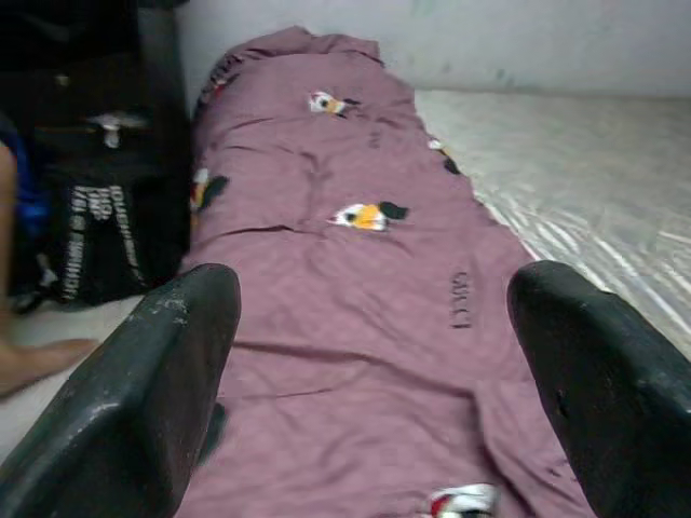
Please tell me the depth of the spot at (656,339) as seen from the camera. Use millimeters. -> 65
Compute the depth of the spot at (297,27) in camera coordinates. Use millimeters. -> 1218
What distance is the spot at (25,414) from the camera at? Use millimeters. -> 875
Figure out whether the spot at (516,498) or the spot at (199,350) is nearer the camera. -> spot at (199,350)
Where along the depth axis is the spot at (448,377), counting from the camera? Use millimeters. -> 479
How far is the spot at (339,328) to the spot at (656,339)? Use millimeters. -> 464
In this picture, how far from the camera is the spot at (339,328)? Use millimeters. -> 521
